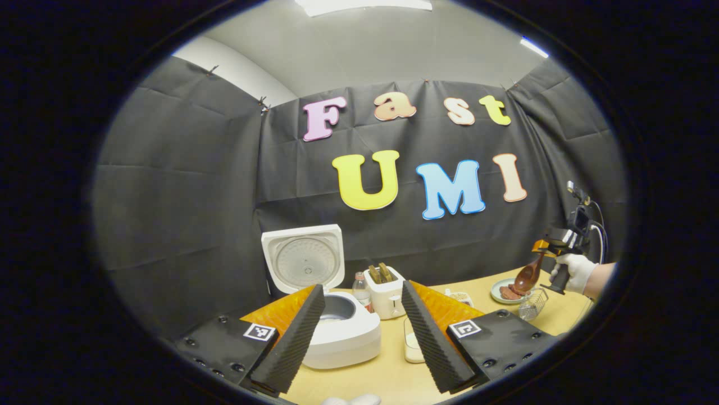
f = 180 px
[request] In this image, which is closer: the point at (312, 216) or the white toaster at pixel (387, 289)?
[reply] the white toaster at pixel (387, 289)
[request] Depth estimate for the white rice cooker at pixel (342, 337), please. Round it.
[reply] 30 centimeters
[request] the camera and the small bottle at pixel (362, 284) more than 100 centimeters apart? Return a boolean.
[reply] false
